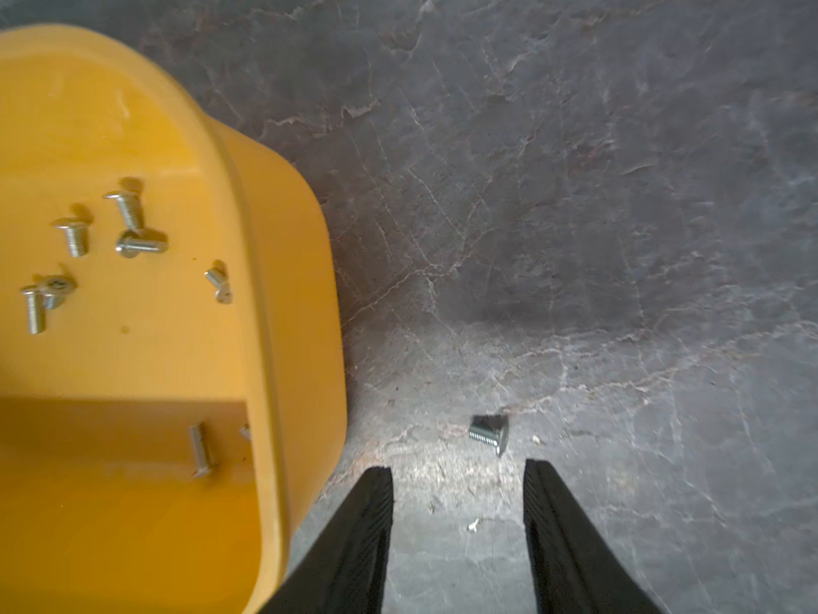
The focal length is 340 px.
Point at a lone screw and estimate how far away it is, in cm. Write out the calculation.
Position in the image: (488, 429)
Endpoints: (469, 435), (508, 435)
Size in pixels = 508 - 469 = 39 px
Actual size ≈ 1.7 cm
Depth = focal length · actual size / size in pixels = 340 · 1.7 / 39 = 14.8 cm
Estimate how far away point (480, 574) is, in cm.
15.5
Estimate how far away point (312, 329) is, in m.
0.114
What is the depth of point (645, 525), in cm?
14.0
